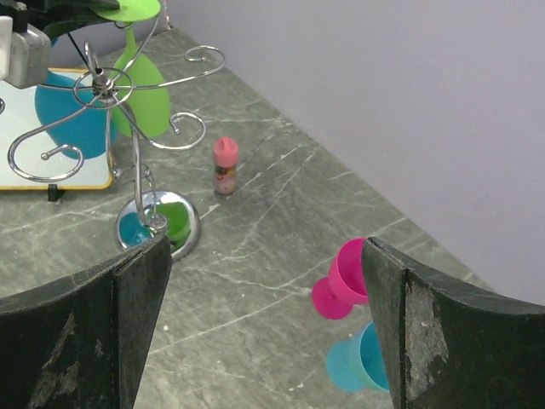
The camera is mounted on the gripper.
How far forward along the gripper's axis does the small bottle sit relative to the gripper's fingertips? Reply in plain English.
That'd be 13.3 inches.
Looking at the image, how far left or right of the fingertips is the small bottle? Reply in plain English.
Roughly 3.4 inches to the left.
